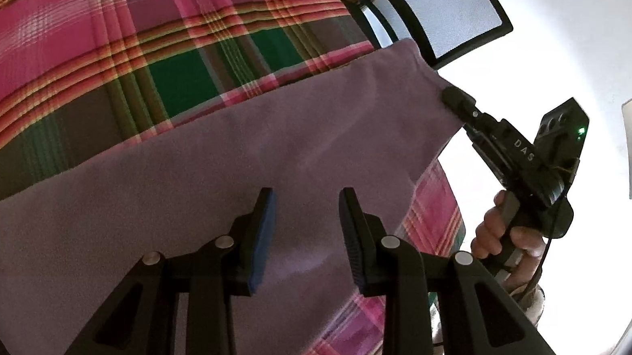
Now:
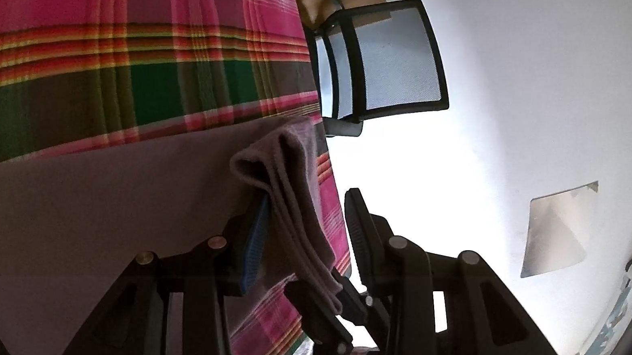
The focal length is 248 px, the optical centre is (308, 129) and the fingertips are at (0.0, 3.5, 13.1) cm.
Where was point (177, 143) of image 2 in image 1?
[213, 121]
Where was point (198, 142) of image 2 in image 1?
[243, 111]
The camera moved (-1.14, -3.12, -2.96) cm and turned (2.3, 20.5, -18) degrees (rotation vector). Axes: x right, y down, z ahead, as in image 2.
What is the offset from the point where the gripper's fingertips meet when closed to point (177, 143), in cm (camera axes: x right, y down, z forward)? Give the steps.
Same point in image 1: (213, 121)
Lens distortion: too large to triangulate
Depth ≈ 13.4 cm
Right of the camera ≈ -7.9 cm
Down from the camera ≈ 0.8 cm
Offset = (right, down, depth) - fingertips = (-7.9, 0.8, 13.4) - (0.0, 3.5, 13.1) = (-7.9, -2.7, 0.3) cm
Between the fingers? no
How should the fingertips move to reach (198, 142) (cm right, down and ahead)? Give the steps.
Same point in image 1: (243, 111)
Lens distortion: too large to triangulate
Depth ≈ 14.6 cm
Right of the camera ≈ -7.0 cm
Down from the camera ≈ 0.8 cm
Offset = (right, down, depth) - fingertips = (-7.0, 0.8, 14.6) - (0.0, 3.5, 13.1) = (-7.0, -2.7, 1.5) cm
Between the fingers? no
